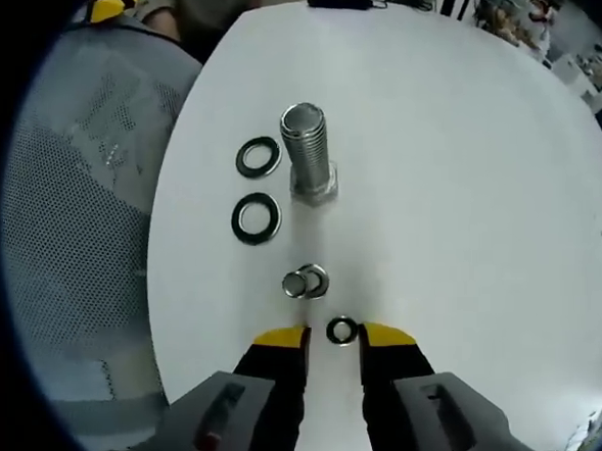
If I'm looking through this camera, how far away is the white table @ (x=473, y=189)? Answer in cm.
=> approximately 12.9 centimeters
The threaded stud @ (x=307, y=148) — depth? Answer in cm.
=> approximately 8.8 centimeters
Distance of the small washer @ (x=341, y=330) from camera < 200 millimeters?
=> yes
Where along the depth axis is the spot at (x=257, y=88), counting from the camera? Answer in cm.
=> approximately 18.3 centimeters
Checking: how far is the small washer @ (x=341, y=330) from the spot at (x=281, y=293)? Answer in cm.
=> approximately 4.5 centimeters
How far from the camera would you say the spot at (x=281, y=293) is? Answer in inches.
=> approximately 5.3 inches
